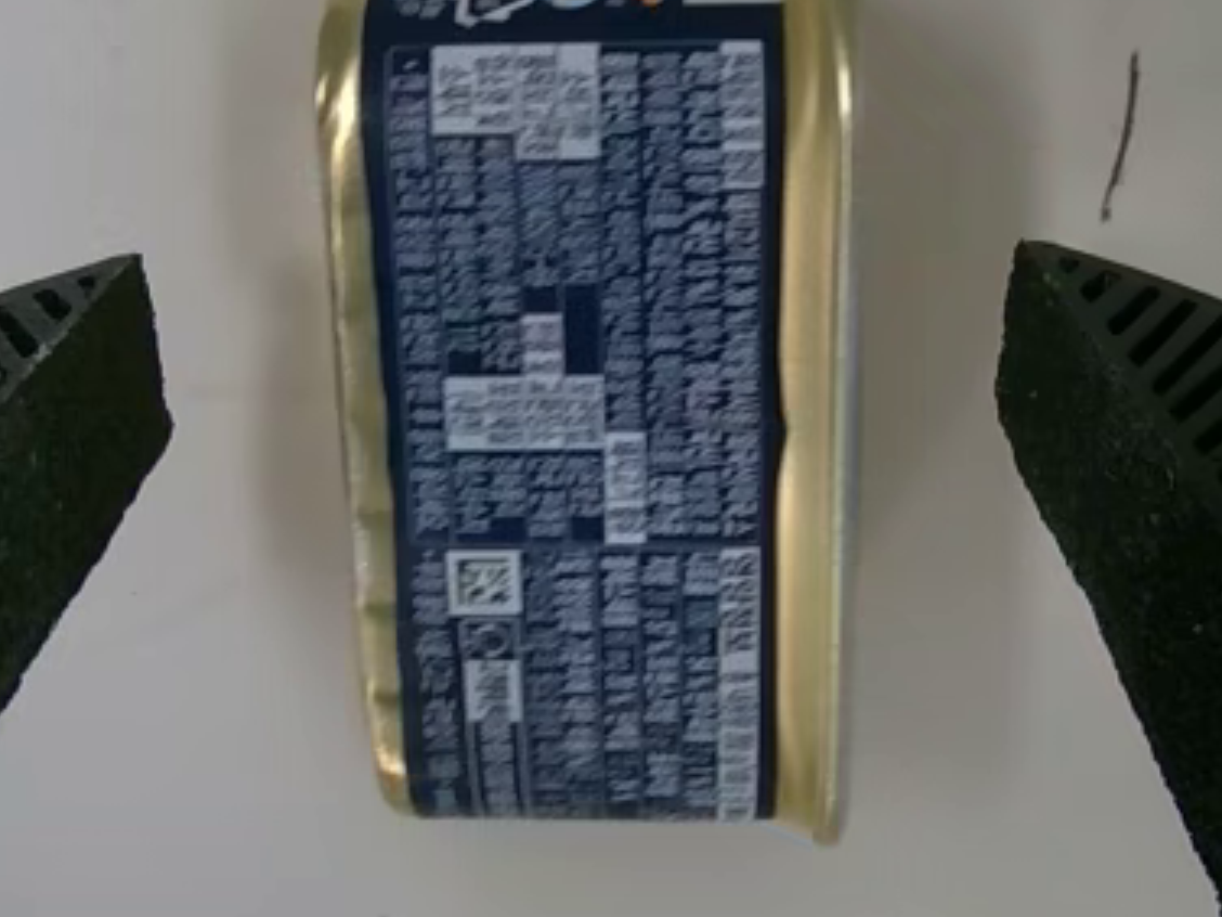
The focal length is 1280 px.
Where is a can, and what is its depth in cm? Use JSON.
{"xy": [596, 313], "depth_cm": 12.1}
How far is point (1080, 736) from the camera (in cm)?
19.7
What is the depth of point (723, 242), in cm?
11.9
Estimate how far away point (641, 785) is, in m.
0.135
